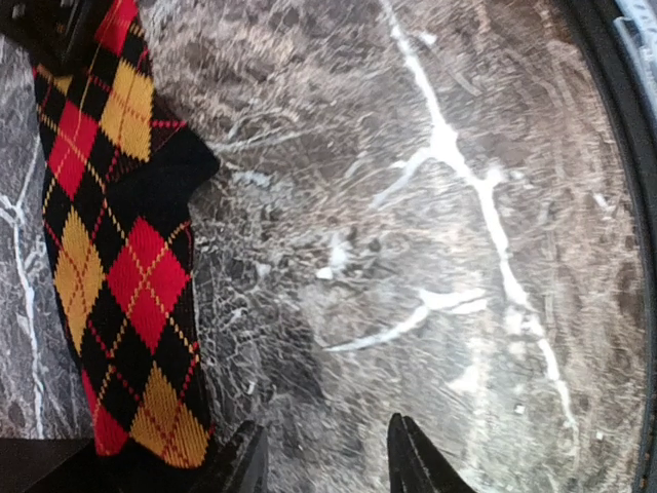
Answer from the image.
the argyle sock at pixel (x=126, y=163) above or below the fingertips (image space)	above
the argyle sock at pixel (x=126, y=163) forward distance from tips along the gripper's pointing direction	7.6 cm
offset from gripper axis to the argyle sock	left: 8.7 cm / up: 6.5 cm
